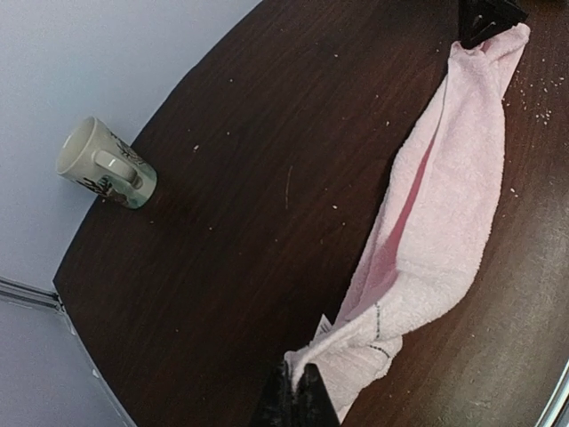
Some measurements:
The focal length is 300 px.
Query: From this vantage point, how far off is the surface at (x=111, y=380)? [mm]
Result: 325mm, roughly.
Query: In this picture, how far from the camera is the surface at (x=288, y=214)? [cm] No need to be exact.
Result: 33cm or so.
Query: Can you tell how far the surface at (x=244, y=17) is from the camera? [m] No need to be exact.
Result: The camera is 0.54m from the surface at (x=244, y=17).
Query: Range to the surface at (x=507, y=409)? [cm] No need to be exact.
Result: About 18cm.
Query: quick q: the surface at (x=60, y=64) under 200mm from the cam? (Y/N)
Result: N
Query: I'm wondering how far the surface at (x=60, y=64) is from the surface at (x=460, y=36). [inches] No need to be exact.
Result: Close to 23in.
